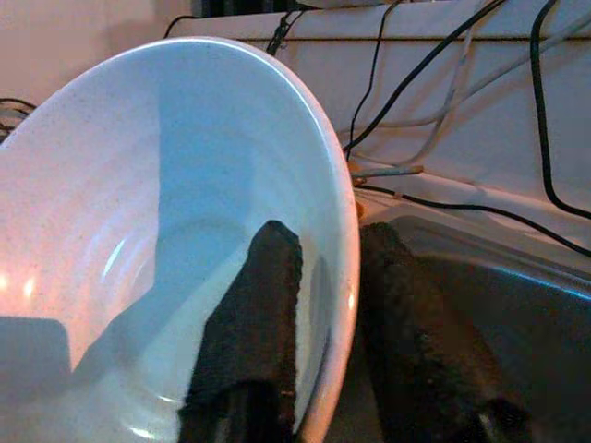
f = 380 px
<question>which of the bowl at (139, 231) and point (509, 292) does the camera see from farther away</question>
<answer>Point (509, 292)</answer>
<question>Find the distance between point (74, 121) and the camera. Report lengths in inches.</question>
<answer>5.7in</answer>
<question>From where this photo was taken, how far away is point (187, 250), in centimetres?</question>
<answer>14.8cm</answer>
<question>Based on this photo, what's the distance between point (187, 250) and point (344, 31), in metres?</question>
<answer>0.450m</answer>
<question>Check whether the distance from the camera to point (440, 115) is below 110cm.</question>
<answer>Yes</answer>
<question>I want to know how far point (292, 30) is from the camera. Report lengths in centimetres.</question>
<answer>56.0cm</answer>
